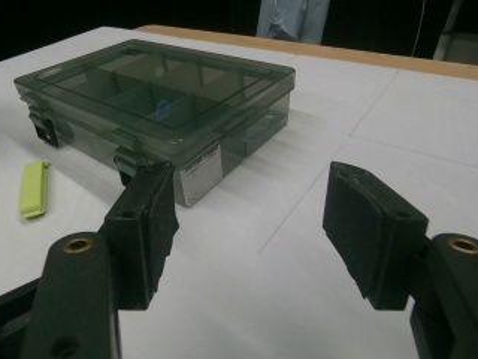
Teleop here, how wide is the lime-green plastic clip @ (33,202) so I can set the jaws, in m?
Maybe 0.015 m.
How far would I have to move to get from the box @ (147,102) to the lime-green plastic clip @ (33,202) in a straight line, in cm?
That's roughly 11.5 cm.
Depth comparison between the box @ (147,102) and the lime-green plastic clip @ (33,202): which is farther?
The box sits farther back.
